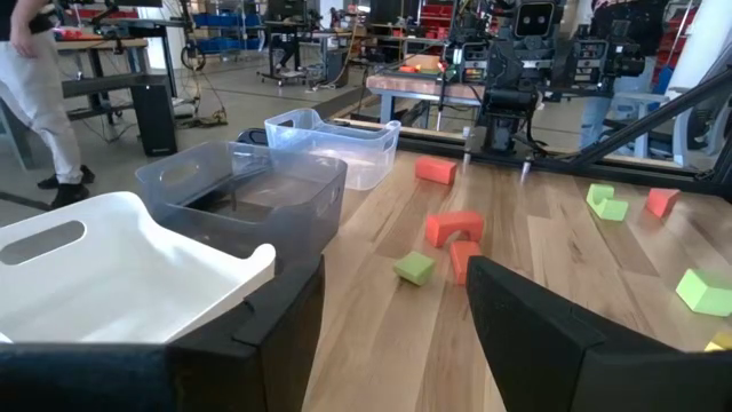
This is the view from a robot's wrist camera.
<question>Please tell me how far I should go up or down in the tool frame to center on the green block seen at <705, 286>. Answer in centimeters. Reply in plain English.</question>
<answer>It's 13.0 cm down.</answer>
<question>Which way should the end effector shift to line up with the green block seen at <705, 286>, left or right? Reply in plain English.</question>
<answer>It's right for the green block seen at <705, 286>.</answer>
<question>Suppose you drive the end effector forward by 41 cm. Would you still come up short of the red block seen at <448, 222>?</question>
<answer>Nope</answer>
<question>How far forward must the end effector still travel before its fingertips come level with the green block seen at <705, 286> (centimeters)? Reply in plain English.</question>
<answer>20.4 cm or so.</answer>
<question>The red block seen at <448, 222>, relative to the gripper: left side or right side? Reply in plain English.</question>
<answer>The red block seen at <448, 222>? right.</answer>
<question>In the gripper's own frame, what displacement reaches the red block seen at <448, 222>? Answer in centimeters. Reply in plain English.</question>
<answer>Move 8.1 cm right, 10.5 cm down and 30.2 cm forward.</answer>
